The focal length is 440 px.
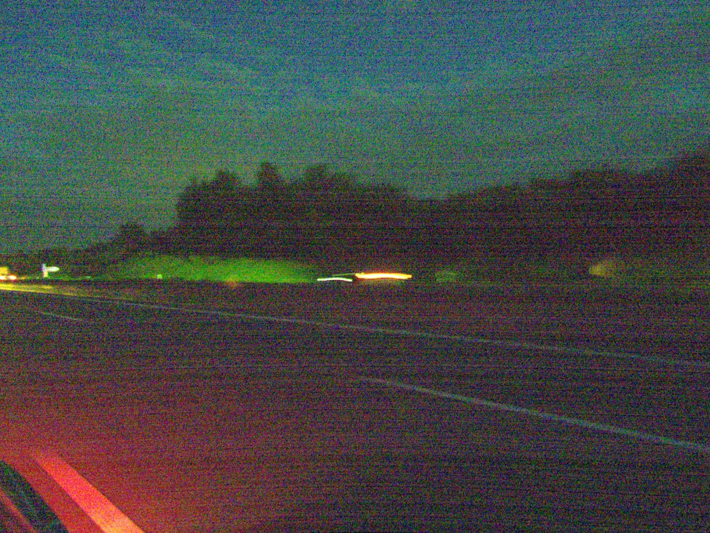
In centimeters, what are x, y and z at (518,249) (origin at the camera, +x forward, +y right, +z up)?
(3550, 1324, 135)

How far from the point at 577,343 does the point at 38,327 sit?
1394 centimetres

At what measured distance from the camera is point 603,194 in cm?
3228

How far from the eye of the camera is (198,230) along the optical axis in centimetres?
6607

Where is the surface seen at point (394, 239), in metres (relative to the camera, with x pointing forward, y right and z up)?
(44.92, 4.00, 2.70)

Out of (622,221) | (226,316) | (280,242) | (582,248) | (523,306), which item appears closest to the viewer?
(523,306)

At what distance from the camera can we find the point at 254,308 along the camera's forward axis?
16083 mm

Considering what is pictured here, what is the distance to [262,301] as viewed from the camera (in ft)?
52.3

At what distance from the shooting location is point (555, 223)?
32493 mm

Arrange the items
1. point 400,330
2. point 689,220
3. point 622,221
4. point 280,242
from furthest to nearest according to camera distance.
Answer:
point 280,242
point 622,221
point 689,220
point 400,330

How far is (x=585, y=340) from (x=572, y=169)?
223 feet

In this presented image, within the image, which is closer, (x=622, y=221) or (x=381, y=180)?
(x=622, y=221)

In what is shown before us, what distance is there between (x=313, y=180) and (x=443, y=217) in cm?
1859

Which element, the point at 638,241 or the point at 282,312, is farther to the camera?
the point at 638,241

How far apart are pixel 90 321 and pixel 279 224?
3773cm

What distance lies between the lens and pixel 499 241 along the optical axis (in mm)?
38235

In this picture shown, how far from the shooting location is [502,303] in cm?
979

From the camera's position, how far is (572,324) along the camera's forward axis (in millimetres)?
8699

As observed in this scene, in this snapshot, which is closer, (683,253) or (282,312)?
(282,312)

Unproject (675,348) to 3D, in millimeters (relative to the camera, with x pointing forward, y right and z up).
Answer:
(7223, 5341, -1323)

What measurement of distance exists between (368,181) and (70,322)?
1452 inches

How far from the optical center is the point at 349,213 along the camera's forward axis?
4593 cm

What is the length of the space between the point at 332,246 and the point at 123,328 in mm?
40065
